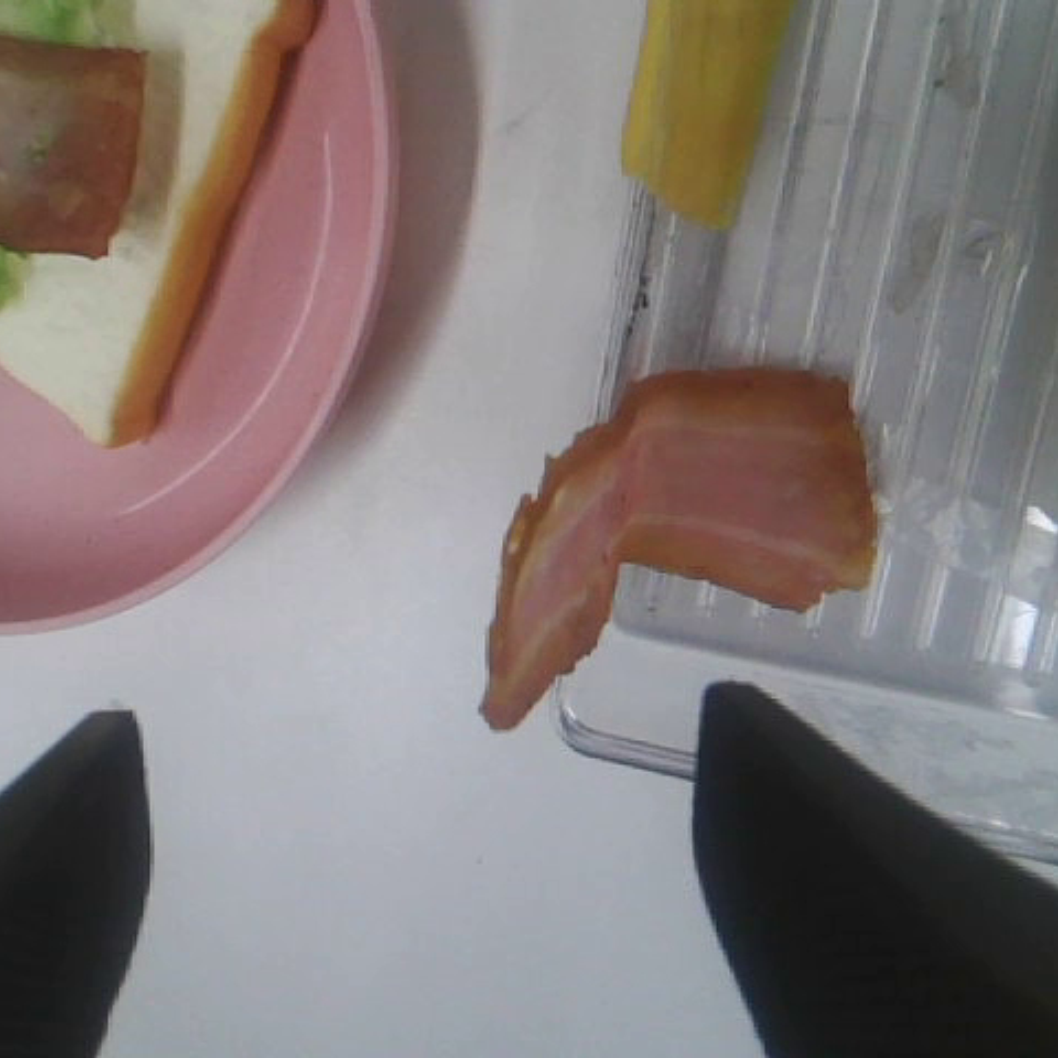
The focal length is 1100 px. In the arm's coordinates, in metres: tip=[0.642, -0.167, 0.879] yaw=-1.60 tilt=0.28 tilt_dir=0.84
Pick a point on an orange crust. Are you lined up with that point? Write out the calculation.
Orange crust: pixel (256, 87)
Spot straight below the gripper: (517, 525)
Offset right in the image: about -0.055 m
Offset up in the image: about 0.092 m
Image right, in the arm's axes = (cos(yaw), sin(yaw)) = (cos(-1.60), sin(-1.60)) = (-0.029, -1.000)
Image up, in the arm's axes = (-sin(yaw), cos(yaw)) = (1.000, -0.029)
Move = offset right * image right + offset up * image up = -0.055 * (-0.029, -1.000) + 0.092 * (1.000, -0.029) = (0.094, 0.052) m
Target = tip + move = (0.642, -0.167) + (0.094, 0.052) = (0.736, -0.115) m
Distance to move = sqrt(0.094^2 + 0.052^2) = 0.107 m
Lined up (within 0.02 m)? 0.107 >= 0.02, so no
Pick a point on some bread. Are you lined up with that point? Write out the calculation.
Bread: pixel (95, 331)
Spot straight below the gripper: (517, 525)
Offset right in the image: about -0.090 m
Offset up in the image: about 0.042 m
Image right, in the arm's axes = (cos(yaw), sin(yaw)) = (cos(-1.60), sin(-1.60)) = (-0.029, -1.000)
Image up, in the arm's axes = (-sin(yaw), cos(yaw)) = (1.000, -0.029)
Move = offset right * image right + offset up * image up = -0.090 * (-0.029, -1.000) + 0.042 * (1.000, -0.029) = (0.045, 0.089) m
Target = tip + move = (0.642, -0.167) + (0.045, 0.089) = (0.687, -0.078) m
Distance to move = sqrt(0.045^2 + 0.089^2) = 0.100 m
Lined up (within 0.02 m)? 0.100 >= 0.02, so no
